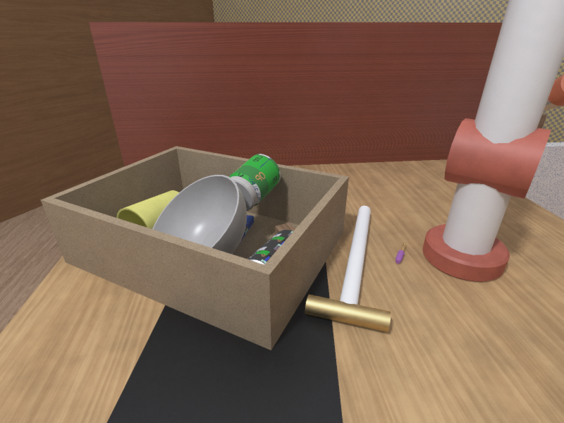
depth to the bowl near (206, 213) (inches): 22.8
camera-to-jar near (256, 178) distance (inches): 21.5
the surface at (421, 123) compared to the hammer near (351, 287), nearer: hammer near (351, 287)
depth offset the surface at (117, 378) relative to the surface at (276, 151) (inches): -22.4
